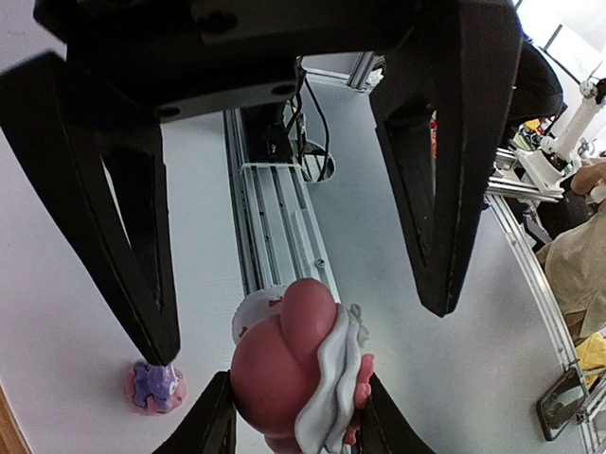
Checking: how far is the surface at (443, 214) from my camera right now? Report lengths in centimetres. A rough figure will do. -> 7 cm
Find the distance between the surface at (59, 398) and the pink toy at (284, 374). Report lengths in centimetres. A rough figure will do. -> 32 cm
please estimate depth for the pink toy at (284, 374)
Report lengths in centimetres. A rough figure will do. -> 7 cm
For this image, determine the depth of the surface at (300, 207). Report lengths in centimetres. A rough figure will do. -> 46 cm
